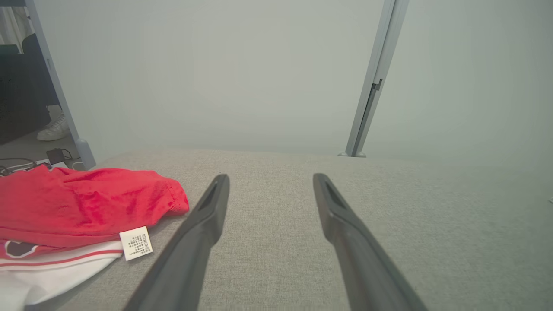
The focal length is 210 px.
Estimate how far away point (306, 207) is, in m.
0.30
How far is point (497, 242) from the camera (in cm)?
26.9
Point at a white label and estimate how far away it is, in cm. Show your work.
Pixel: (135, 238)
Edges: (132, 229), (139, 256)
Apparent size = √((139 − 132)² + (256 − 229)²) = 28 px
True size ≈ 3.0 cm
Distance from the camera = focal length × true size / apparent size = 210 × 3.0 / 28 = 22.5 cm
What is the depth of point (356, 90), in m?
0.68
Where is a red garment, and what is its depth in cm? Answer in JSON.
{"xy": [68, 207], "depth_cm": 20.5}
